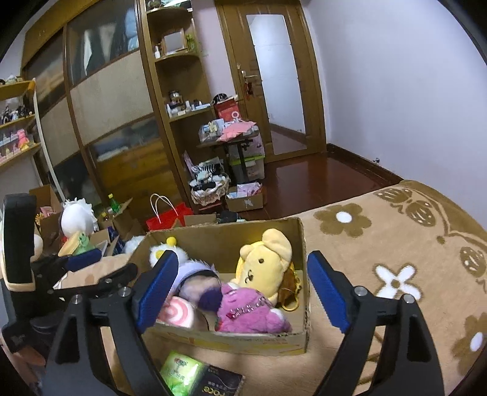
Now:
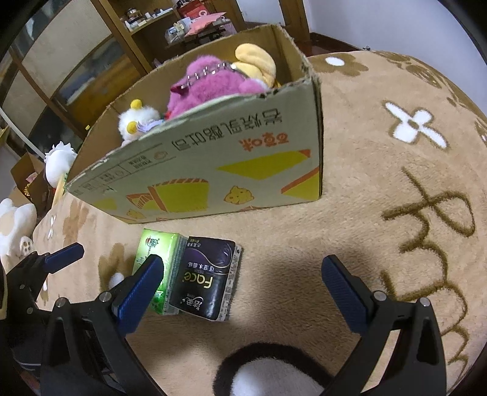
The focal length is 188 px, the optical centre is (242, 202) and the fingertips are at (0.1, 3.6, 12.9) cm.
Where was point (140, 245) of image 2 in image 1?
[169, 359]
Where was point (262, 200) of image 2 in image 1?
[265, 354]
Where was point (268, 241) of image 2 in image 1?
[265, 375]
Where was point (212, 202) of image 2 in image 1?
[232, 349]
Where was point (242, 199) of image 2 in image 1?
[253, 352]
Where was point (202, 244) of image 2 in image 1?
[219, 372]
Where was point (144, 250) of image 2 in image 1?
[172, 365]
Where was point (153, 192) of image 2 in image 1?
[192, 338]
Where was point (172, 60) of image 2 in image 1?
[212, 224]
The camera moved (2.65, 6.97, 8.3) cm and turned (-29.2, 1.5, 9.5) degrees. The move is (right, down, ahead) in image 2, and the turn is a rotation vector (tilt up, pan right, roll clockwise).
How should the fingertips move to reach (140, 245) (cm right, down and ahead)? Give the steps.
Match in image 1: (169, 359)
Lens distortion: noticeable, but triangulation still works here
With the camera's turn undone = (169, 359) rotated by (29.2, -1.5, -9.5) degrees = (195, 246)
Disparity in x = 195 − 140 = 55 px
Pixels from centre = 195 − 242 = -47 px
Depth = (focal length × move right − pixels from centre × move ahead) / disparity = (188 × 2.65 − (-47) × 8.3) / 55 = (498.2 − (-390.1)) / 55 = 888.3 / 55 = 16.2 cm
Right of the camera ≈ -10.1 cm
Down from the camera ≈ 4.2 cm
Offset = (right, down, depth) − fingertips = (-10.1, 4.2, 16.2) − (0.1, 3.6, 12.9) = (-10.2, 0.6, 3.3) cm
Between the fingers? no
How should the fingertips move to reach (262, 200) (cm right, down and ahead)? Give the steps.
Match in image 1: (265, 354)
Lens distortion: too large to triangulate
Depth ≈ 14.8 cm
Right of the camera = (x − centre x) × depth / focal length = (262 − 242) × 14.8 / 188 = 1.6 cm
Down from the camera = (y − centre y) × depth / focal length = (200 − 202) × 14.8 / 188 = -0.2 cm
Offset = (right, down, depth) − fingertips = (1.6, -0.2, 14.8) − (0.1, 3.6, 12.9) = (1.5, -3.8, 1.9) cm
Between the fingers? no
